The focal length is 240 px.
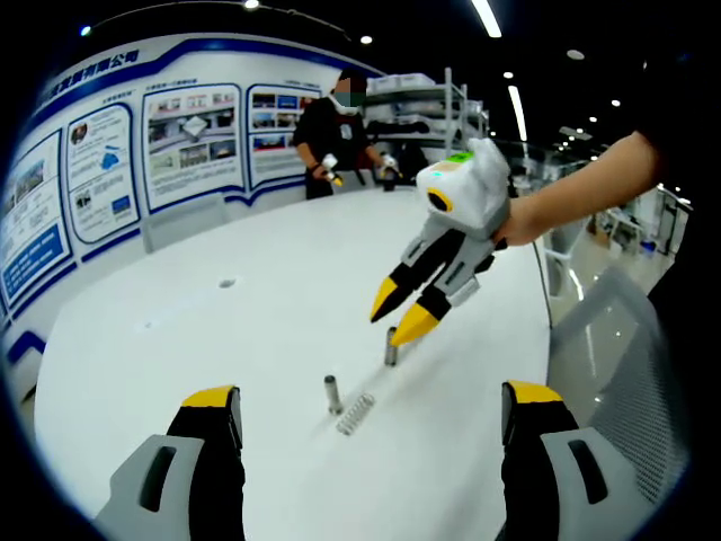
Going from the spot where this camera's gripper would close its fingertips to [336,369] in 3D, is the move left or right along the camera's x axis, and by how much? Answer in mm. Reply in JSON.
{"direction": "left", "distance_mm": 42}

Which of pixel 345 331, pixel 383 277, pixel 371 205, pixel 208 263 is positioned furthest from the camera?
pixel 371 205

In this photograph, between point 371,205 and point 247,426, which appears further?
point 371,205

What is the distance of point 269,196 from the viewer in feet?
7.39

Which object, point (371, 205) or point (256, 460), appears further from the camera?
point (371, 205)

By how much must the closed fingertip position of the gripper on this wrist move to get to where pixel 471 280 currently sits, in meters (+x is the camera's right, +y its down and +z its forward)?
(0.088, -0.055, 0.081)

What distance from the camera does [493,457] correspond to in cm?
16.4

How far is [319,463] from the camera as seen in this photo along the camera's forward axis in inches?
6.82

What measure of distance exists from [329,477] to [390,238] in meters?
0.62

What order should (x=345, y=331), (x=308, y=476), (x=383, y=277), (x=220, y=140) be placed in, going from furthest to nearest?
(x=220, y=140) → (x=383, y=277) → (x=345, y=331) → (x=308, y=476)

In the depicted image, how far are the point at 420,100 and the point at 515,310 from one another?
9.751 ft

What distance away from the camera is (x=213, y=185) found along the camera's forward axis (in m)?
1.71

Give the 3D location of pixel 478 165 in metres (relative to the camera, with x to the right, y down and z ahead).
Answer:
(0.087, -0.087, 0.159)

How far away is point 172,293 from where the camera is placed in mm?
426

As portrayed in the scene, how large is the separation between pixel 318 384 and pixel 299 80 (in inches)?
112.54

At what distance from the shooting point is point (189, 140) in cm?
134.0

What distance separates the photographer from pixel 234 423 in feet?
0.24

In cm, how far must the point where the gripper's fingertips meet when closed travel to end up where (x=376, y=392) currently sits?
15.7

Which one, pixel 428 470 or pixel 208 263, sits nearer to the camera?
pixel 428 470

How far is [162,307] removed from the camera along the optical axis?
1.234 ft

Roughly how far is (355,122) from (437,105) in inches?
85.44

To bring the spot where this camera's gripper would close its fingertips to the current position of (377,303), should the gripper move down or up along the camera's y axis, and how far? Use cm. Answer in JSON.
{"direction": "up", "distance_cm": 3.0}

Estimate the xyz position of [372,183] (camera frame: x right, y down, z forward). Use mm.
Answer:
(40, -691, 1686)

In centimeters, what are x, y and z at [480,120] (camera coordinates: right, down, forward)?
(160.6, -220.7, 257.4)

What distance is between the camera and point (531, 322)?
34.2 centimetres

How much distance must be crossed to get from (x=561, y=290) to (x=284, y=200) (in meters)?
2.57

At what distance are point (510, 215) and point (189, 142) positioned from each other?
225.0 centimetres
